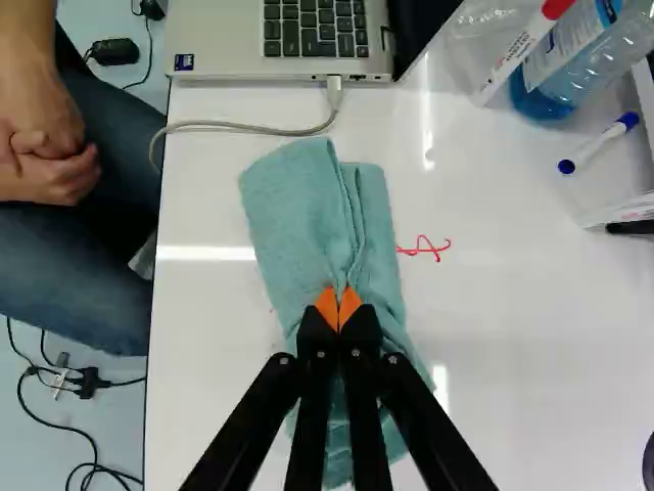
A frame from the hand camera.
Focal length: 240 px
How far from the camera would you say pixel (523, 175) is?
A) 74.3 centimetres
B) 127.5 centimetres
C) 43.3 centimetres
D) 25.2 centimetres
D)
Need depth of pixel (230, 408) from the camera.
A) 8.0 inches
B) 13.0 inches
A)
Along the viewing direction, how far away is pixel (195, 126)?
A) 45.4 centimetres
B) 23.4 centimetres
B)
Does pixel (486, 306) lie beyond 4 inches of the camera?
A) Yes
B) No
A)
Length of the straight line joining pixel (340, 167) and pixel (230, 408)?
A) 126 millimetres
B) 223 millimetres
B)
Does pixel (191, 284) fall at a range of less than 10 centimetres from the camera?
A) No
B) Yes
A)
